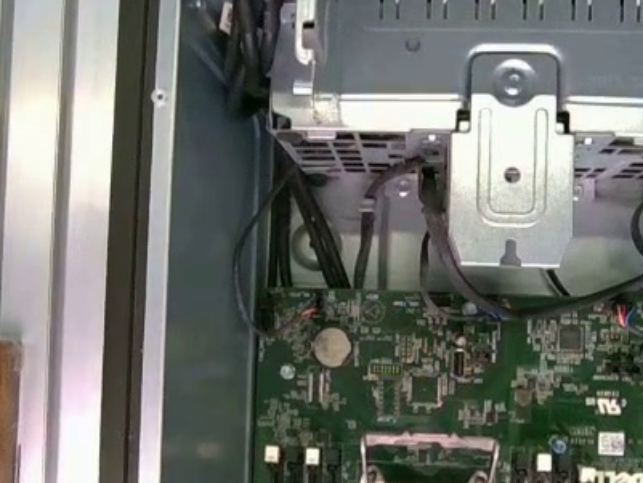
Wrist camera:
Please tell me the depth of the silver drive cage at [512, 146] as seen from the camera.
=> Roughly 24.9 cm.
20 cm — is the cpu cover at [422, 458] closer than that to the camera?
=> no
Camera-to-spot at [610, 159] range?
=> The depth is 28.5 cm.
